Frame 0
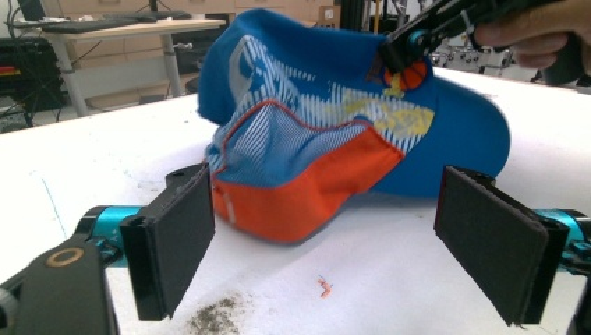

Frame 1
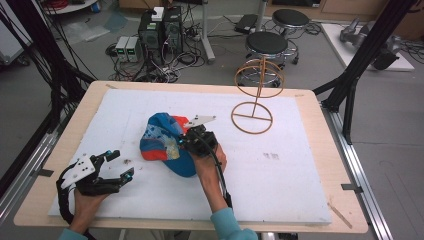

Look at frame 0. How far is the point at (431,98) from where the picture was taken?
20.4 centimeters

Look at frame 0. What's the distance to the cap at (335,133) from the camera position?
19.4 centimeters

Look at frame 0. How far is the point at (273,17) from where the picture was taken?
19.7 centimeters

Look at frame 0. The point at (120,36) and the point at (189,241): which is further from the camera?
the point at (120,36)

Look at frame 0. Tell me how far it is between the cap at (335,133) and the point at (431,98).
7.2 centimeters

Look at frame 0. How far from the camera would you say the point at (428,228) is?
19.9 centimeters

